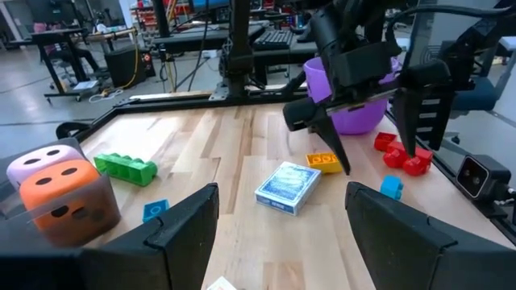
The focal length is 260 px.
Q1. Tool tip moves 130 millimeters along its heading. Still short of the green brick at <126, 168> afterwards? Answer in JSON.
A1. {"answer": true}

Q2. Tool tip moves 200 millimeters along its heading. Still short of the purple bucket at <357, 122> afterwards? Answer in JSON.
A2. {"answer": true}

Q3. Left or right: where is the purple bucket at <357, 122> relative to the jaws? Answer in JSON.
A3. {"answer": "right"}

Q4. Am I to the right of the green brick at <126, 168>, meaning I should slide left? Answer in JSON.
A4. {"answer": true}

